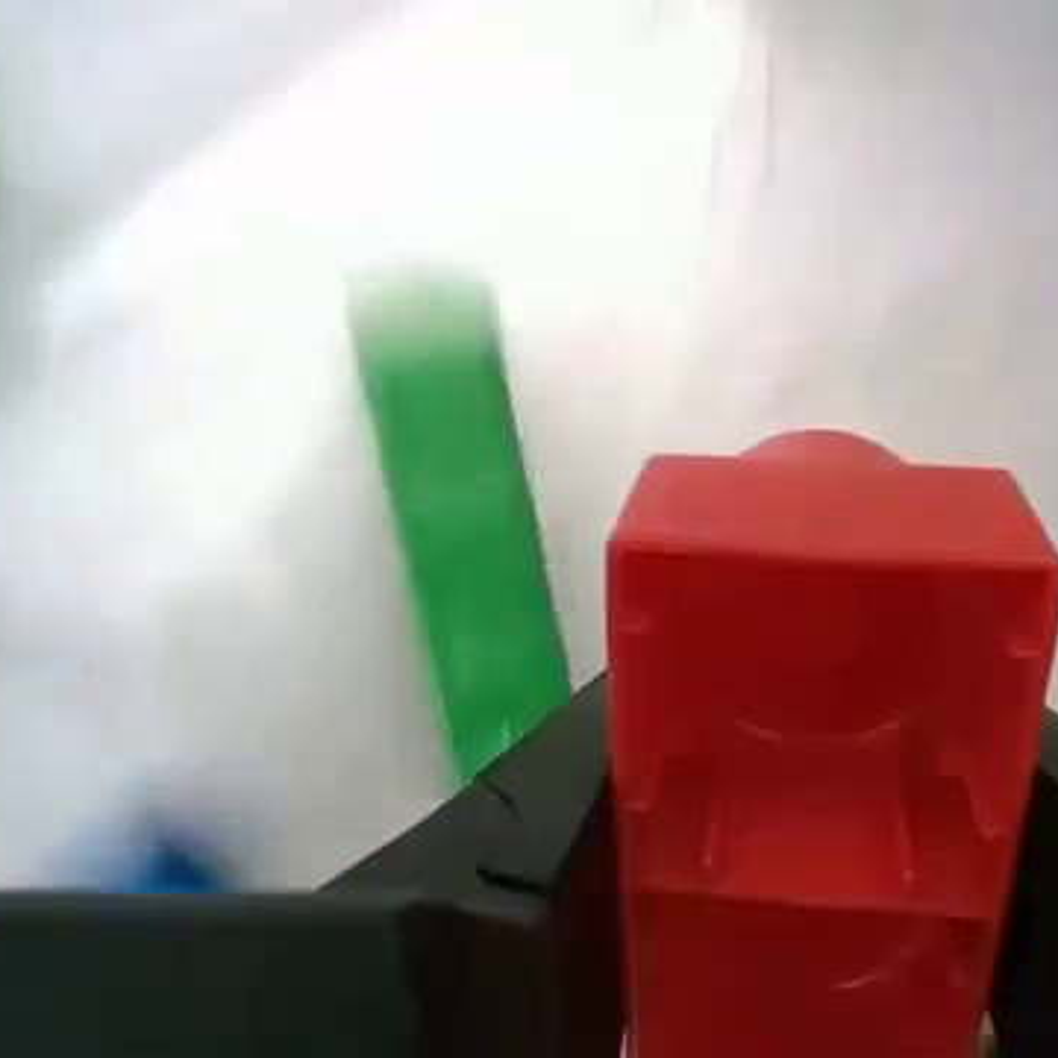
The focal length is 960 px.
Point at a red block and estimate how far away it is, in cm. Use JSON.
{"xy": [836, 577], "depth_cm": 6.6}
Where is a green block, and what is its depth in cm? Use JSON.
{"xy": [424, 327], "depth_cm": 23.2}
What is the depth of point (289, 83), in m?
0.227
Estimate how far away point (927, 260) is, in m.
0.290
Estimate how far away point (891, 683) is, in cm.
6.8
